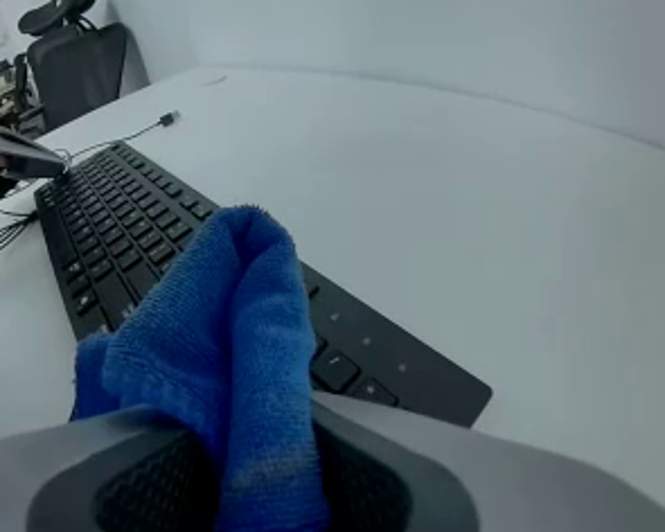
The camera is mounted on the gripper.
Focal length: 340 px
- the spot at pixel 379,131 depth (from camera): 324mm.
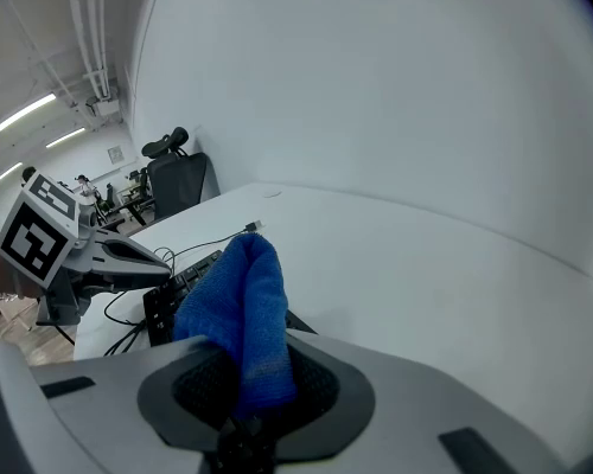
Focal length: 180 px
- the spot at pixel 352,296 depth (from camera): 188mm.
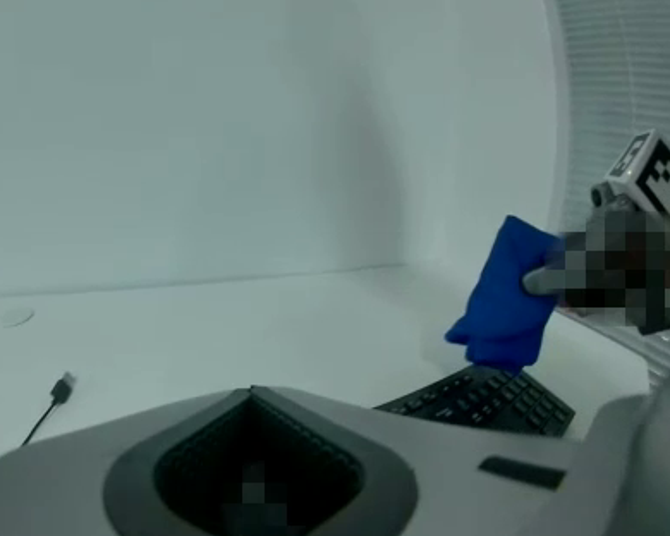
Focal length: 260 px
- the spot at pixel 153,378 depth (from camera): 204mm.
